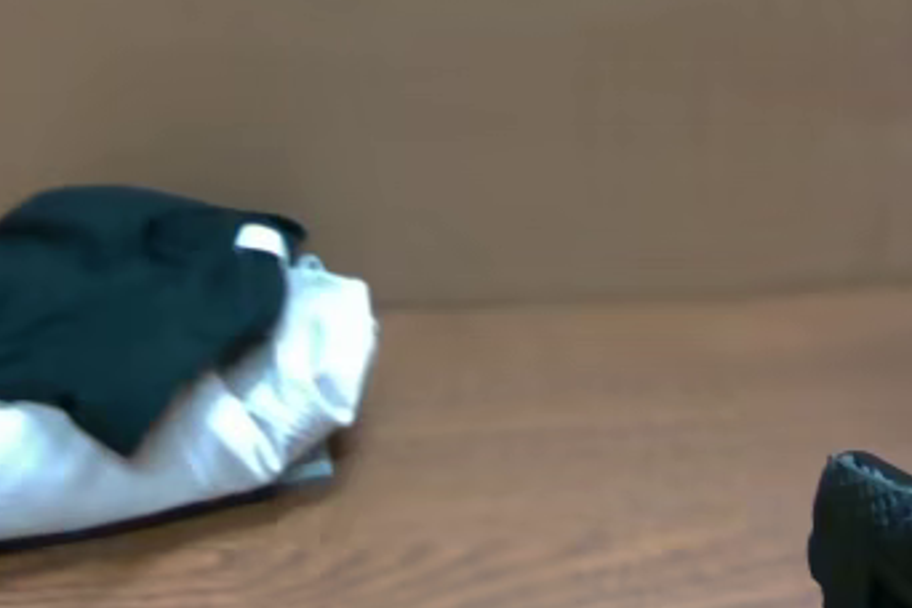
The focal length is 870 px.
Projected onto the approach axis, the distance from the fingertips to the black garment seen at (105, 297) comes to 308 mm.
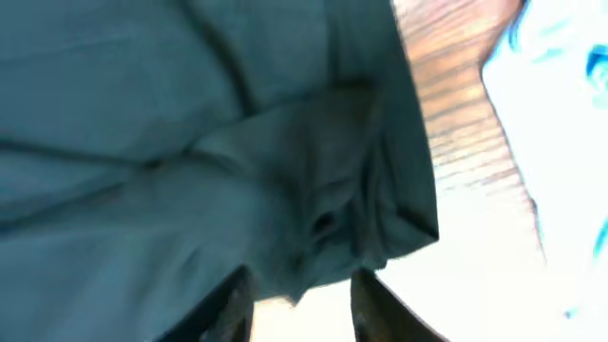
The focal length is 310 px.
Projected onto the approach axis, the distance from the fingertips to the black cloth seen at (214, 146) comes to 83 mm.
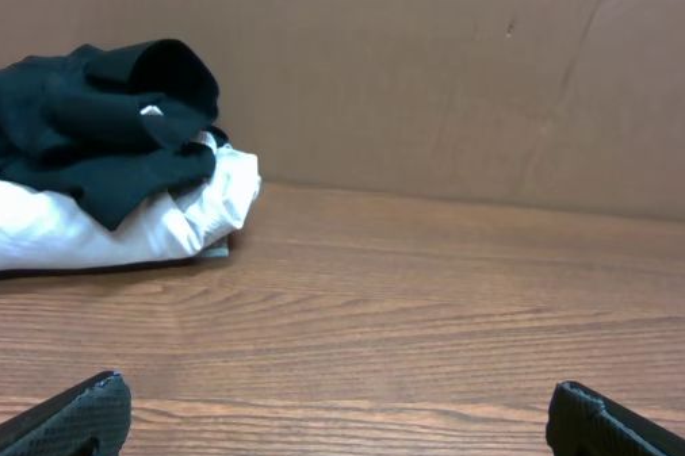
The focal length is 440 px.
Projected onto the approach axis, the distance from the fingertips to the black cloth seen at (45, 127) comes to 270 mm.
